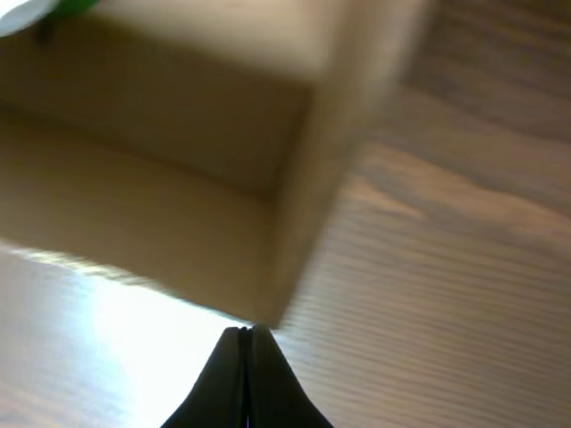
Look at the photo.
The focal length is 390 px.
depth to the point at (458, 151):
17.1 cm
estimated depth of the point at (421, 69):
16.2 cm
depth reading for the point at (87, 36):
15.4 cm
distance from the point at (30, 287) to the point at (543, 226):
24.9 cm
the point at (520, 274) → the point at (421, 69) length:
10.4 cm
